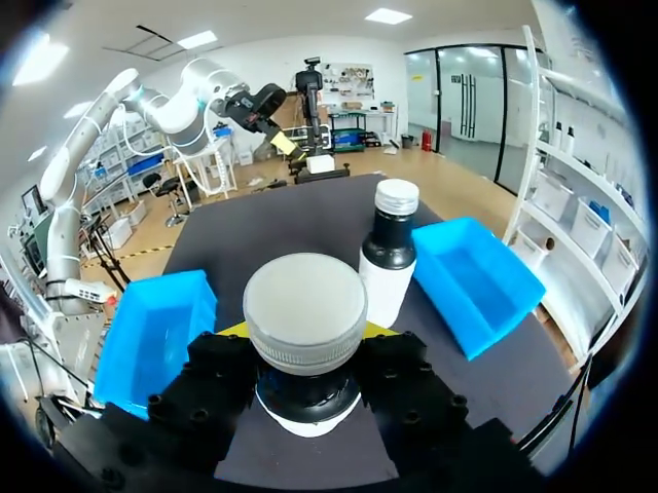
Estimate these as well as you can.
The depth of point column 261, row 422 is 18.0 cm.
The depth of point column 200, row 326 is 23.7 cm.
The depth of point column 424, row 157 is 330.6 cm.
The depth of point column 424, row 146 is 369.4 cm.
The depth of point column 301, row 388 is 7.6 cm.
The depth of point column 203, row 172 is 249.7 cm.
